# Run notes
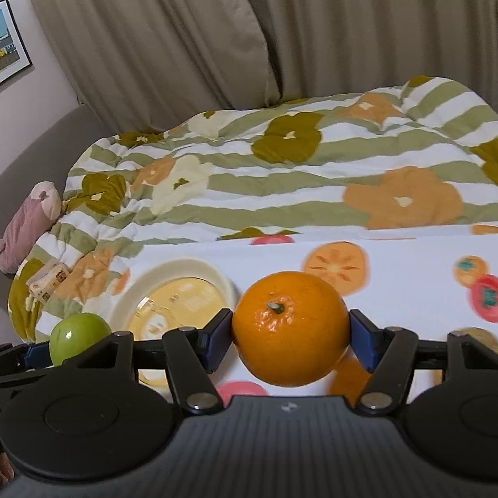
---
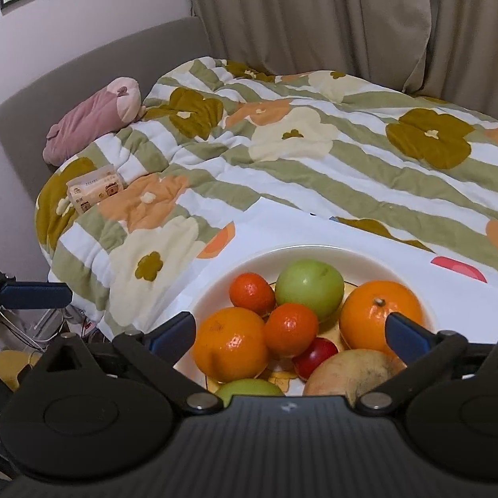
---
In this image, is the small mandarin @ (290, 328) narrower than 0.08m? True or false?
true
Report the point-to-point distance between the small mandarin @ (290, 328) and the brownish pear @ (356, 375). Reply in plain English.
It's about 0.052m.
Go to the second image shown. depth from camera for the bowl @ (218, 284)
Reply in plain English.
About 0.244m from the camera.
